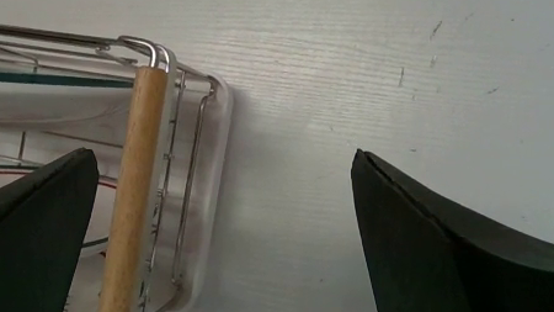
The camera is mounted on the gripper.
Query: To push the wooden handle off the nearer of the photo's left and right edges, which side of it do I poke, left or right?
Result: right
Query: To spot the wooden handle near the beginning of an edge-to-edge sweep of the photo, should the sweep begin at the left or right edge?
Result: left
